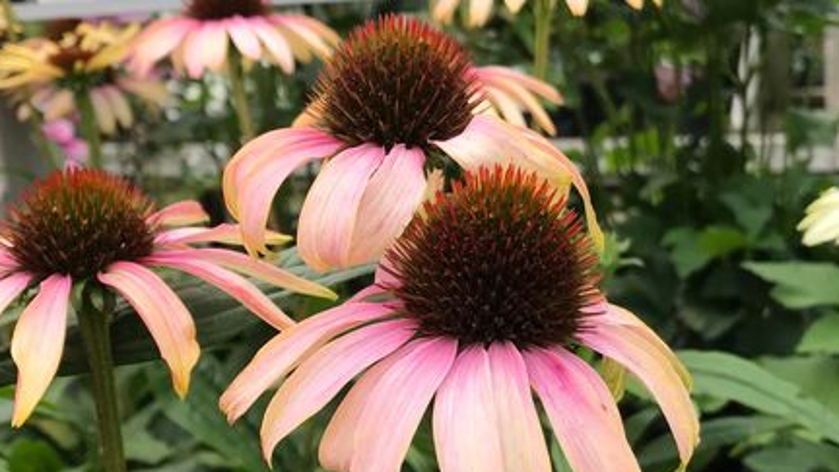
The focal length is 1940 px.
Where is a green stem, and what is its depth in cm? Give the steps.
Pixel: (241, 98)
Edge pixels: (232, 53), (247, 140)
Size in the image = √((247 − 232)² + (140 − 53)²) = 88 px
Actual size ≈ 2.7 cm
Distance = focal length × actual size / size in the image = 1940 × 2.7 / 88 = 59.5 cm
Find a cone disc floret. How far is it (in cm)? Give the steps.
Pixel: (496, 263)
Edge pixels: (387, 255), (595, 270)
Size in the image = √((595 − 387)² + (270 − 255)²) = 209 px
Actual size ≈ 3.8 cm
Distance = focal length × actual size / size in the image = 1940 × 3.8 / 209 = 35.3 cm
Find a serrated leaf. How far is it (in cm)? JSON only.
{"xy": [768, 395], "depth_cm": 49.2}
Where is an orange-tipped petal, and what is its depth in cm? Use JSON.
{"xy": [395, 426], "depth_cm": 32.1}
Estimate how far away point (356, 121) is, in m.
0.388
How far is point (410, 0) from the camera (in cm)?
76.1
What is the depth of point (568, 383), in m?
0.331
